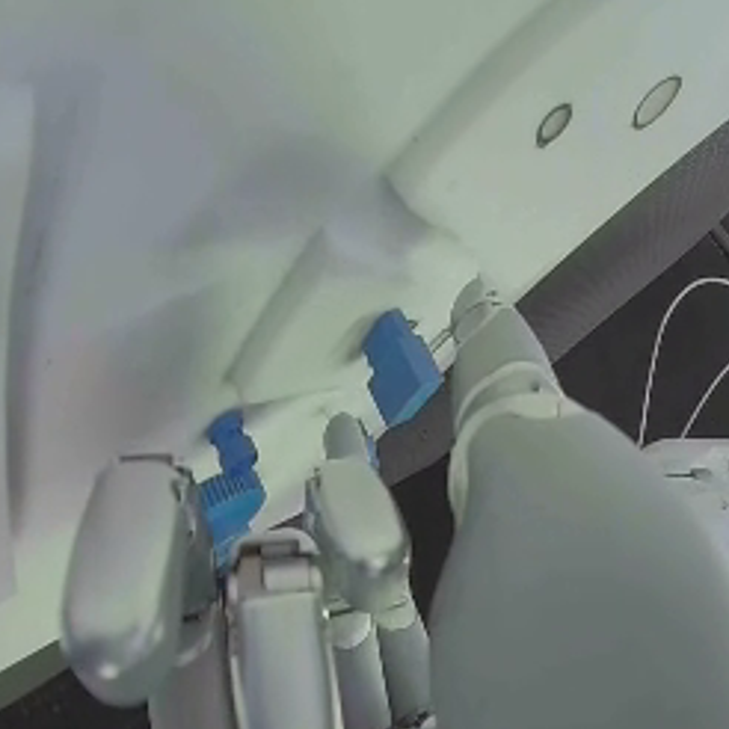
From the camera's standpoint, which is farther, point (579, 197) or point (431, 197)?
point (579, 197)

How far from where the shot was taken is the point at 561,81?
86mm

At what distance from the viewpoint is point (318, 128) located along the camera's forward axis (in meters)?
0.08

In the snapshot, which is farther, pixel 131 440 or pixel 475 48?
pixel 131 440

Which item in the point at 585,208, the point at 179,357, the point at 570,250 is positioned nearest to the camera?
the point at 179,357

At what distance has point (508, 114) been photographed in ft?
0.29

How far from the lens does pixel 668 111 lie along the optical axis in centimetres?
11.9

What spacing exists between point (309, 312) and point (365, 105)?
47mm

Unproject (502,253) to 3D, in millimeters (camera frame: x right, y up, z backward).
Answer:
(54, 38, -157)

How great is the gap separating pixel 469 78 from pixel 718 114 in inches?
6.75

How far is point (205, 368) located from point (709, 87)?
0.20 m

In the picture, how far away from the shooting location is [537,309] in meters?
0.28

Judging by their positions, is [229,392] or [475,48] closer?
[475,48]

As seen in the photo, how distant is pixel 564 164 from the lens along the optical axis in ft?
0.40

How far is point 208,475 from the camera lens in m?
0.16

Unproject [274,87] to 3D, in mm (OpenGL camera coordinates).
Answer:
(-17, 38, -65)

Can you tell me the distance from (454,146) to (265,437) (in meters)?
0.12

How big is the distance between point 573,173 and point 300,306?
4.07 inches

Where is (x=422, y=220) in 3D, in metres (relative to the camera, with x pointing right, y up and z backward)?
(0.016, 0.035, -0.119)

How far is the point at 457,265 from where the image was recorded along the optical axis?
150 mm

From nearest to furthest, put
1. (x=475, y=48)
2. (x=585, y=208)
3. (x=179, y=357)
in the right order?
(x=475, y=48)
(x=179, y=357)
(x=585, y=208)

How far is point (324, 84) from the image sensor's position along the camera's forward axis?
0.231 ft

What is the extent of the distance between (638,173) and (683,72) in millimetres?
68
